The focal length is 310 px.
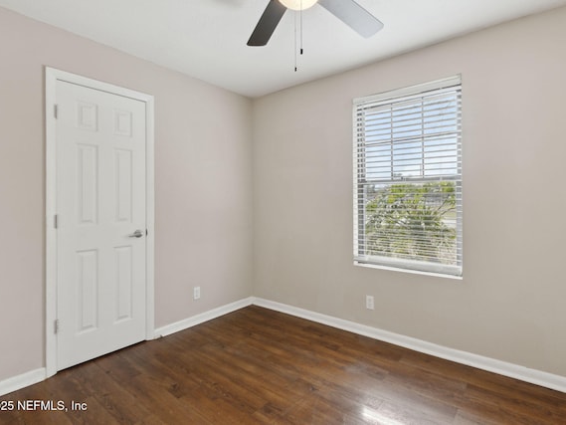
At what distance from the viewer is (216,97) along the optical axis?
3469mm

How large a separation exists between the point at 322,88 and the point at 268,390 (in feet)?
9.21

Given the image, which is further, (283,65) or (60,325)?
(283,65)

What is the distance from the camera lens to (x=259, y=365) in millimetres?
2405

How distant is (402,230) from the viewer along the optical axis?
2.73m

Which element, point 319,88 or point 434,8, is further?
point 319,88

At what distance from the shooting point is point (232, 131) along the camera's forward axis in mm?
3659

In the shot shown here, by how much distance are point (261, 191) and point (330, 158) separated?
1060mm

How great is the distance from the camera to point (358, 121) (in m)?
3.01

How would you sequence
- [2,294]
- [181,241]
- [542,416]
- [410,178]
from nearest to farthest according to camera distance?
[542,416]
[2,294]
[410,178]
[181,241]

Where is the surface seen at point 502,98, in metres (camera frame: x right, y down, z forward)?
(1.61, -0.84, 2.18)

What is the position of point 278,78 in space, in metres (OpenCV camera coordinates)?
(-0.05, -1.41, 3.23)

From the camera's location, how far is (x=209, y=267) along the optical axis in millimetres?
3424

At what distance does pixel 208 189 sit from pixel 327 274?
159 cm

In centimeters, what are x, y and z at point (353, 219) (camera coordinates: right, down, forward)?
(71, 7, 301)

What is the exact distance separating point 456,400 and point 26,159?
130 inches

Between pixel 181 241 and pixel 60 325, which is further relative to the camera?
pixel 181 241

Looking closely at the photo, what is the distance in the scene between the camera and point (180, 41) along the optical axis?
8.25 feet

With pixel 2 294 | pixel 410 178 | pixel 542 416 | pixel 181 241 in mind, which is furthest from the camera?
pixel 181 241

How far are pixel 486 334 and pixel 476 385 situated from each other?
400mm

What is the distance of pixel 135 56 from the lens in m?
2.79

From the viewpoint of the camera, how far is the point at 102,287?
2594 millimetres

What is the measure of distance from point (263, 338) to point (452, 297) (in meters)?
1.70
